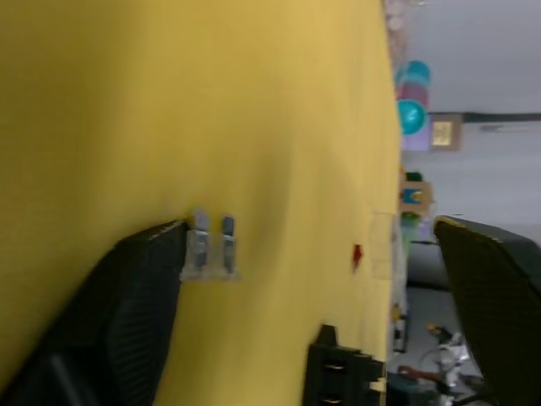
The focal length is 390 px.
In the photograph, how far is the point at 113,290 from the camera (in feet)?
0.206

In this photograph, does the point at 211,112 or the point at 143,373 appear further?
the point at 211,112

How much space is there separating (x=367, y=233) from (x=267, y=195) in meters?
0.258

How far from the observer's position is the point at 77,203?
0.070 meters

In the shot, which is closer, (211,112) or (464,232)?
(464,232)

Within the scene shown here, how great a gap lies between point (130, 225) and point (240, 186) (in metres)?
0.048

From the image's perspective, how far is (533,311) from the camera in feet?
0.206

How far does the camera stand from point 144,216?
3.34 inches

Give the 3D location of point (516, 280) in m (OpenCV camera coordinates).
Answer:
(0.043, 0.013, 0.066)

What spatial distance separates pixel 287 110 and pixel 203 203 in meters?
0.072

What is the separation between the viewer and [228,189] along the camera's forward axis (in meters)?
0.116

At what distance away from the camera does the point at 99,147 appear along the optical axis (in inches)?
2.89

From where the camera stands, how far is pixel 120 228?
0.256ft

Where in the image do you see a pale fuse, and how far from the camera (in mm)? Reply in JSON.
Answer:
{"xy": [209, 252], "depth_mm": 102}

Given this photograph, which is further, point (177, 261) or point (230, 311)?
point (230, 311)

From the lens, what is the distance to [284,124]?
15.8 centimetres

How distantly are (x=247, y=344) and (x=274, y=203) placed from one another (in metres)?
0.052

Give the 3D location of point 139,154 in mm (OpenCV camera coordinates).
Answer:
(-29, -11, 84)
